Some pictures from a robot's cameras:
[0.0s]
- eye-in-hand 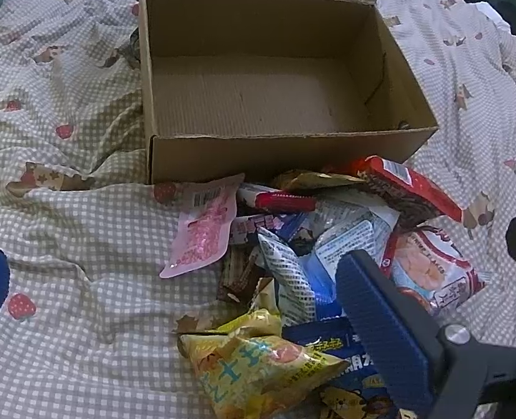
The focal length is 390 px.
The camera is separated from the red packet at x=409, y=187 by 28.4 cm.
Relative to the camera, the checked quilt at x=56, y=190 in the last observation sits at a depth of 31.4 cm.
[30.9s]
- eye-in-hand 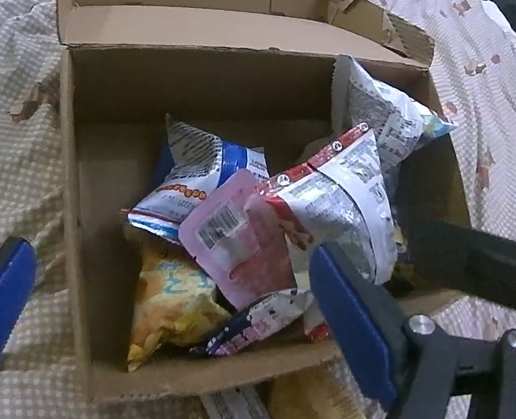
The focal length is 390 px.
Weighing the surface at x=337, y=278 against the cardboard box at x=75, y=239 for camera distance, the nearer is the surface at x=337, y=278.
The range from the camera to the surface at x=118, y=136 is 27.5 cm.
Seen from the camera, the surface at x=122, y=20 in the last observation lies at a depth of 24.3 cm.
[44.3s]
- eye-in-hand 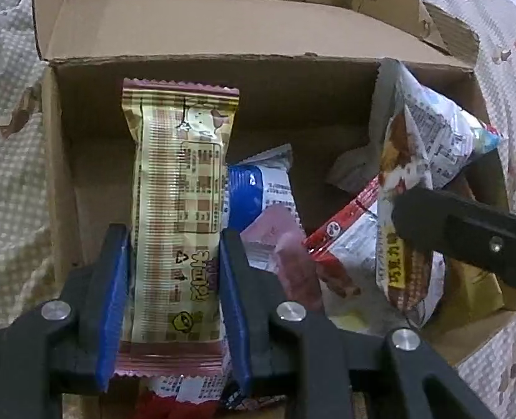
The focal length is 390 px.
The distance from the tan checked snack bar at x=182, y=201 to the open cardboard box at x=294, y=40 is 12.8 cm.
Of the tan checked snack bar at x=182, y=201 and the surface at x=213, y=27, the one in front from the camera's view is the tan checked snack bar at x=182, y=201.
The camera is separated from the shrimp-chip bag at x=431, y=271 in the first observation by 27.4 cm.
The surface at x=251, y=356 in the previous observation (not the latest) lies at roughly 22.0 cm from the camera.
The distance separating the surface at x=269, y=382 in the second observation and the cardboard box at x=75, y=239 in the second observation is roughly 16.5 cm.
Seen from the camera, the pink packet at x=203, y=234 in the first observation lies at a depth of 29.1 cm.
